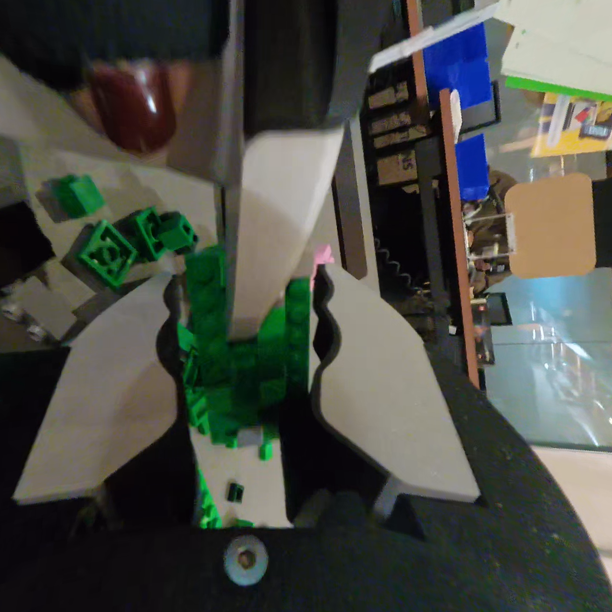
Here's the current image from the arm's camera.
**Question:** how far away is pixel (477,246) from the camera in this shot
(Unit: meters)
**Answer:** 1.60 m

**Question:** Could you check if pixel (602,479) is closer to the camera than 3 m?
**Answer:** no

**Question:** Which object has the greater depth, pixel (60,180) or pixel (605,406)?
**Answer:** pixel (605,406)

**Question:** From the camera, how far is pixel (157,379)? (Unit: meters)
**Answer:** 0.08 m

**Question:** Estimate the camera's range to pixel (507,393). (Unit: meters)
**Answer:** 3.73 m

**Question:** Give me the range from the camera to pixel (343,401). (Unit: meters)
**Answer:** 0.08 m

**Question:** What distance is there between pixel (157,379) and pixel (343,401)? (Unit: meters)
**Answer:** 0.04 m

